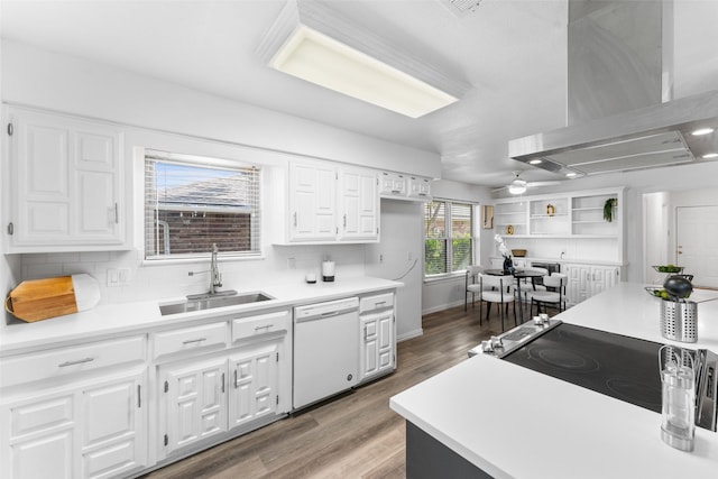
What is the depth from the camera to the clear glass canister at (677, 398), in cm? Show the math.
Opposite edges: (677, 346), (679, 450)
True span across the line of sight ≈ 27.1 cm
Span in the image = √((679 - 677)² + (450 - 346)²) = 104 px
Focal length ≈ 290 px
Distance from the camera = focal length × true span / span in the image = 290 × 27.1 / 104 = 75.6 cm
